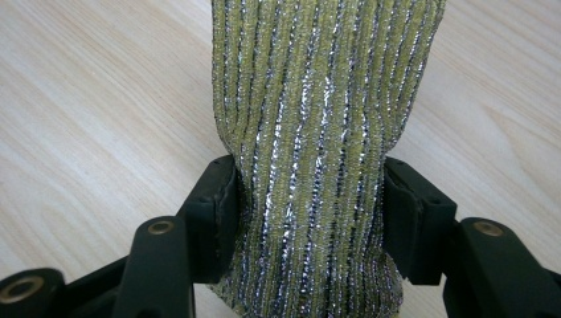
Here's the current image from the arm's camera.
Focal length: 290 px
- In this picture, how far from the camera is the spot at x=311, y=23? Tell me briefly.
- The spot at x=311, y=23 appears at a camera distance of 72 mm.
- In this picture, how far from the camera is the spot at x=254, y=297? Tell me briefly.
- The spot at x=254, y=297 appears at a camera distance of 83 mm.
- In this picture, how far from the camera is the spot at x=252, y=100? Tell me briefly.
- The spot at x=252, y=100 appears at a camera distance of 82 mm.
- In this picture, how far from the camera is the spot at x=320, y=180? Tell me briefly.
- The spot at x=320, y=180 appears at a camera distance of 78 mm.
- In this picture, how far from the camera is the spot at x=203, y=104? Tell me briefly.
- The spot at x=203, y=104 appears at a camera distance of 162 mm.
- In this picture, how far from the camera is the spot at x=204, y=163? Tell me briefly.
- The spot at x=204, y=163 appears at a camera distance of 156 mm.
